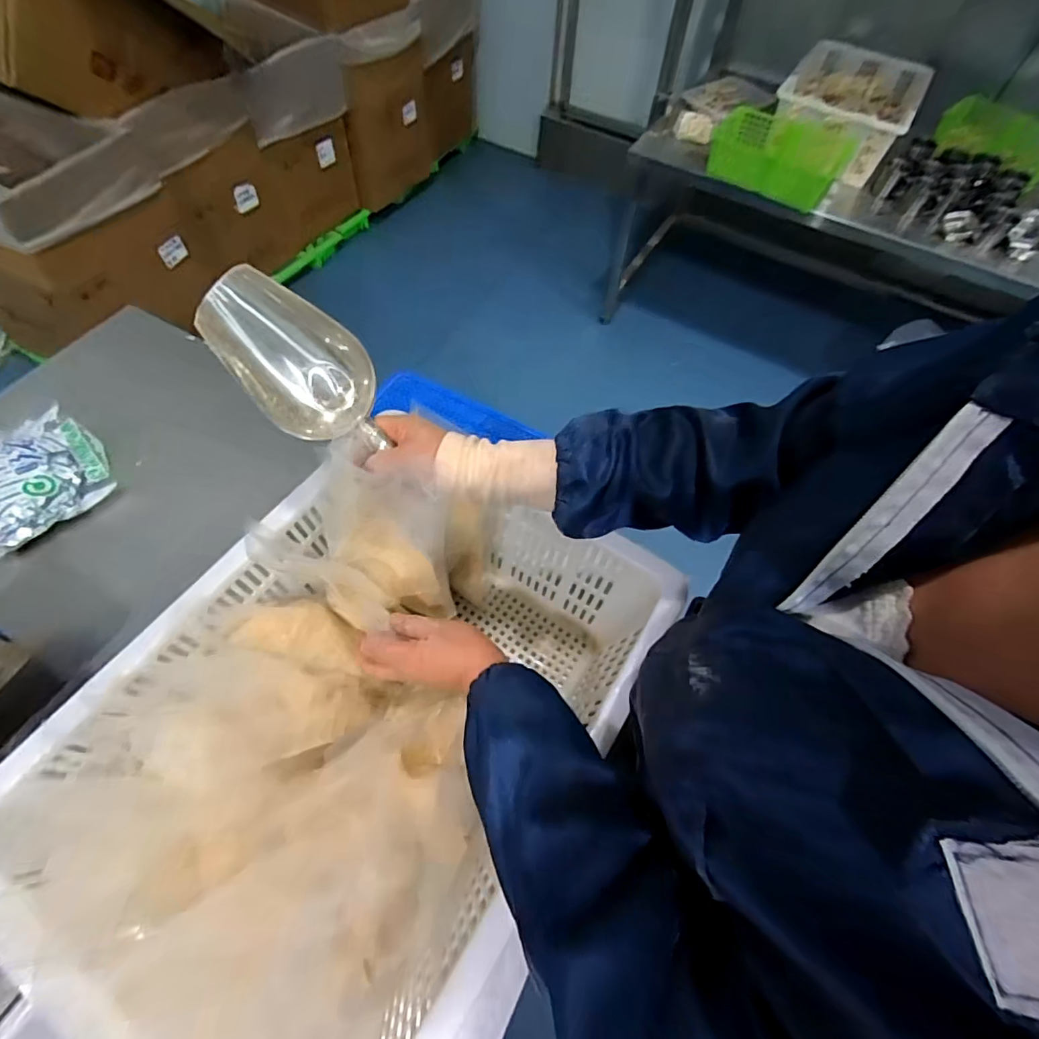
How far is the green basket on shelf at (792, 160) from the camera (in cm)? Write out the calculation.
Edges: (716, 127), (841, 175)
Physical span ≈ 35.3 cm
Span in pixels = √((841 − 716)² + (175 − 127)²) = 134 px
Focal length ≈ 510 px
Distance from the camera = focal length × physical span / span in pixels = 510 × 35.3 / 134 = 134.4 cm
